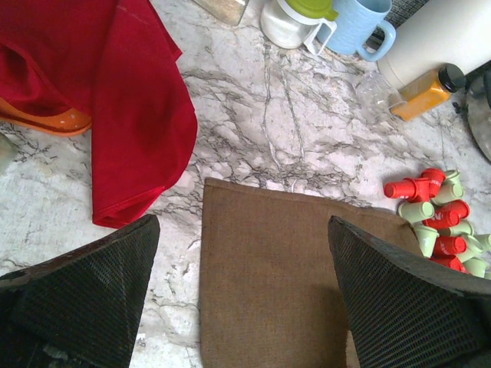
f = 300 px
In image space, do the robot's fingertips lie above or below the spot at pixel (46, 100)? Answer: below
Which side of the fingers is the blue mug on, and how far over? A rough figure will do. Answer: 0.18 m to the right
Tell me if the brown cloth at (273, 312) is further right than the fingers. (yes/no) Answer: yes
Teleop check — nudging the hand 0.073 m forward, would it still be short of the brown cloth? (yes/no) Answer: no
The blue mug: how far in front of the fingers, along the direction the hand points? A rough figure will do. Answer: roughly 0.40 m
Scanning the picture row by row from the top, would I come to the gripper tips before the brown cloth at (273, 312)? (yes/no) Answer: yes
